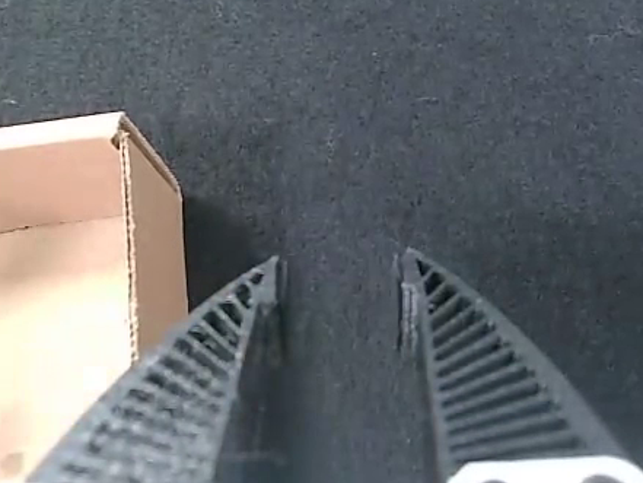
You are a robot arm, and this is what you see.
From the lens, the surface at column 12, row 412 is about 203 mm away.
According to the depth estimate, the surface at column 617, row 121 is 212 mm from the camera.
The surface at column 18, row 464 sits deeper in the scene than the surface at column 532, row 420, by 107 mm.
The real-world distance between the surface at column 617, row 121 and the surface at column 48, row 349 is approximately 194 mm.
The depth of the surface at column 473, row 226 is 207 mm.
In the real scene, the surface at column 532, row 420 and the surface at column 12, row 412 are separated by 165 mm, point to point.
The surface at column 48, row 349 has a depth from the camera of 207 mm.
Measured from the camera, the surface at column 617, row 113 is 213 mm away.
